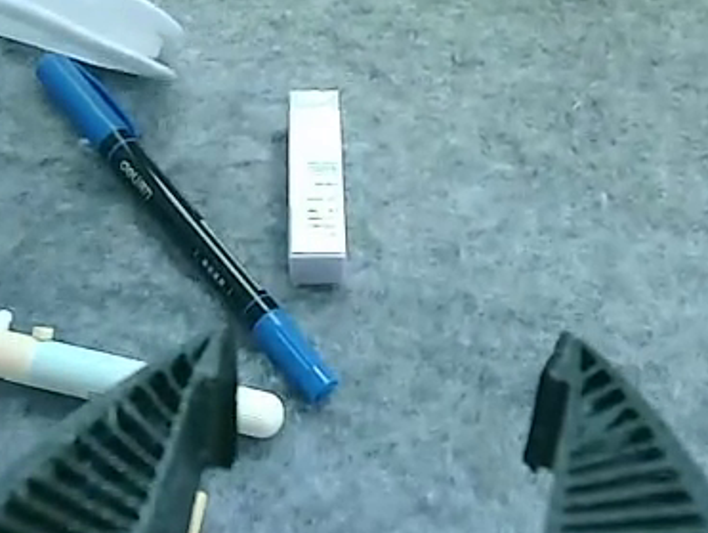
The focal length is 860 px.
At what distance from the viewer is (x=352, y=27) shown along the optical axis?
0.289 metres

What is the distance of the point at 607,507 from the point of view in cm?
9.6

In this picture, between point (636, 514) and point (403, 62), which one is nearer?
point (636, 514)

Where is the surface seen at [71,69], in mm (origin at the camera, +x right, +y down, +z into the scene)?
(-87, -60, 256)

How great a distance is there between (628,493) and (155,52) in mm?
208

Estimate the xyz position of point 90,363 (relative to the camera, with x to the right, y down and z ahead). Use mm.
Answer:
(-65, 24, 211)

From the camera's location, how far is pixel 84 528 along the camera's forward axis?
0.293 feet

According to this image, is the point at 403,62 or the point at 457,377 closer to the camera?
the point at 457,377

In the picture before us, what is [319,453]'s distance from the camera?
8.40 inches

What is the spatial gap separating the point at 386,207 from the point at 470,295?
36mm

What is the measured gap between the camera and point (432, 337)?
0.232 metres

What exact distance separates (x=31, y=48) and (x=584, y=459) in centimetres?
23.3

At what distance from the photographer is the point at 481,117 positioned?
273 millimetres

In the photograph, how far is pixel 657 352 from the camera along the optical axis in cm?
23.6

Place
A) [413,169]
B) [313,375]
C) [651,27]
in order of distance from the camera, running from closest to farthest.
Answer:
[313,375] → [413,169] → [651,27]

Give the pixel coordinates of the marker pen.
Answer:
(182, 234)

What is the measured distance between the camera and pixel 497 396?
22.5 cm
